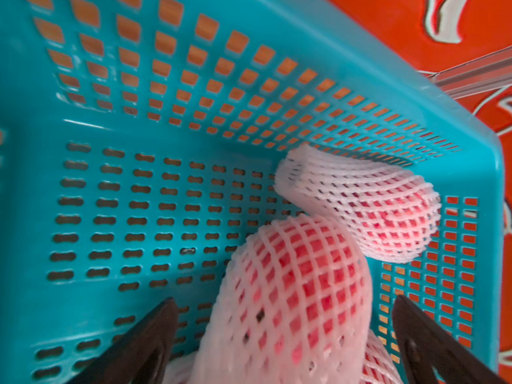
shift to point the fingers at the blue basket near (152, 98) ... 66 mm to the left, 74 mm up
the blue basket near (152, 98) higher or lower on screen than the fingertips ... higher
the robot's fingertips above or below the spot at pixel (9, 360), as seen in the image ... above
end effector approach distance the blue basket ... 49 mm
